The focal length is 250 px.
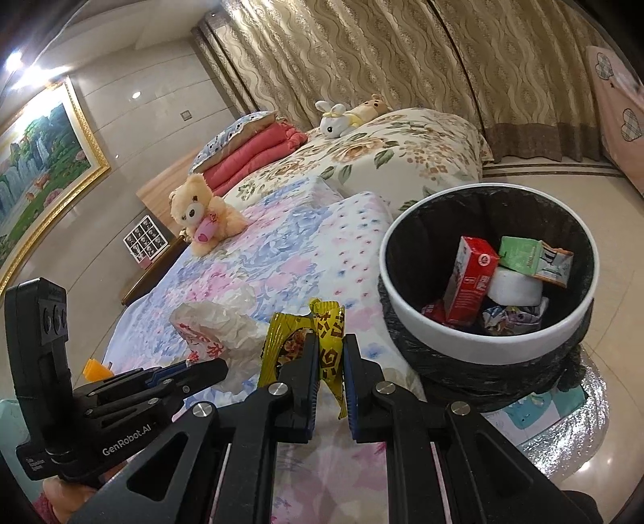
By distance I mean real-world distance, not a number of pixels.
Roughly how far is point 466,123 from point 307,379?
139.4 centimetres

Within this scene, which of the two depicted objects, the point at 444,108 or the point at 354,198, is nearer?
the point at 354,198

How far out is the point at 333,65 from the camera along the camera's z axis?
1.347m

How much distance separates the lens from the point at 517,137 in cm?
108.3

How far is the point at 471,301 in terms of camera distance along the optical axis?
0.219 m

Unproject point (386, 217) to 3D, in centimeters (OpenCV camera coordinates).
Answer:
(10.0, -7.1, 37.4)

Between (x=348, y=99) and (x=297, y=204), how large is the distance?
55.97 inches

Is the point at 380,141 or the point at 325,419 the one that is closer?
the point at 325,419

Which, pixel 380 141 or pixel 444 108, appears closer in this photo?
pixel 380 141

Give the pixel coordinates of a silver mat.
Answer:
(572, 427)

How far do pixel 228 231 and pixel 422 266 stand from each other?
0.508 metres

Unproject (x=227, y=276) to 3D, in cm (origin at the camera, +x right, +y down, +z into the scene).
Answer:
(-17.8, 2.5, 44.4)

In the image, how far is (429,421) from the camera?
0.059 meters

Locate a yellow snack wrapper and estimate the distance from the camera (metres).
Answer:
(322, 341), 0.112 metres

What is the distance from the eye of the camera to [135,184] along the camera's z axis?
132.9cm

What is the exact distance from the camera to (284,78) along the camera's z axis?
5.051 feet

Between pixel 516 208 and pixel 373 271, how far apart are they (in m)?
0.183

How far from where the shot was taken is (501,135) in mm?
1150

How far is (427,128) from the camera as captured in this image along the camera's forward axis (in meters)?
0.711

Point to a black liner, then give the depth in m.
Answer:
(463, 381), 0.145 m
